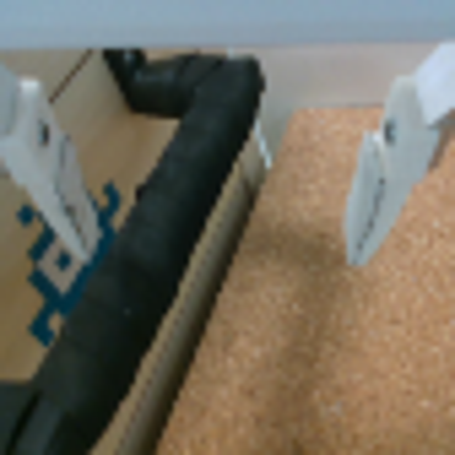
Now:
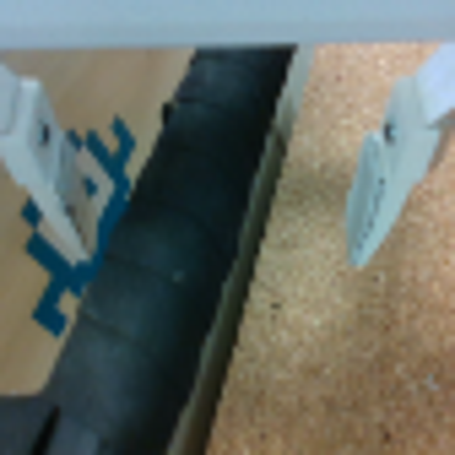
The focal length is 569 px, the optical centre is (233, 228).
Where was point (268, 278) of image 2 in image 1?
[225, 314]
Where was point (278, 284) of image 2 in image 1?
[233, 320]
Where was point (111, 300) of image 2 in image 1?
[80, 324]
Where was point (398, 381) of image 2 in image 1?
[312, 406]
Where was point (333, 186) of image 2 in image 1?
[287, 242]
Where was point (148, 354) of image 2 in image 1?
[100, 361]
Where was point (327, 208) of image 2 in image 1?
[280, 259]
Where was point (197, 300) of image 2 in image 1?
[138, 329]
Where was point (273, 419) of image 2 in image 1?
[212, 429]
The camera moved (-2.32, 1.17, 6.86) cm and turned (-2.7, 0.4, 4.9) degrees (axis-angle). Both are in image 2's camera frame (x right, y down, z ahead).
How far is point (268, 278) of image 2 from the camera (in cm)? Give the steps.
In image 1: (225, 314)
Lens distortion: small
With the camera's turn undone = (225, 314) rotated by (2.7, -0.4, -4.9) degrees = (227, 287)
Shift in x = 227 - 268 = -41 px
Pixels from centre = 227 - 233 = -6 px
Depth = (focal length * move right - pixels from centre * move ahead) / shift = (569 * (-2.32) - (-6) * 6.86) / (-41) = (-1320.08 - (-41.16)) / (-41) = -1278.92 / (-41) = 31.2 cm
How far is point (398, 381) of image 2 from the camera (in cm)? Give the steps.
In image 1: (312, 406)
Lens distortion: small
With the camera's turn undone = (312, 406) rotated by (2.7, -0.4, -4.9) degrees = (321, 370)
Shift in x = 321 - 398 = -77 px
Pixels from centre = 321 - 233 = 88 px
Depth = (focal length * move right - pixels from centre * move ahead) / shift = (569 * (-2.32) - 88 * 6.86) / (-77) = (-1320.08 - 603.68) / (-77) = -1923.76 / (-77) = 25.0 cm
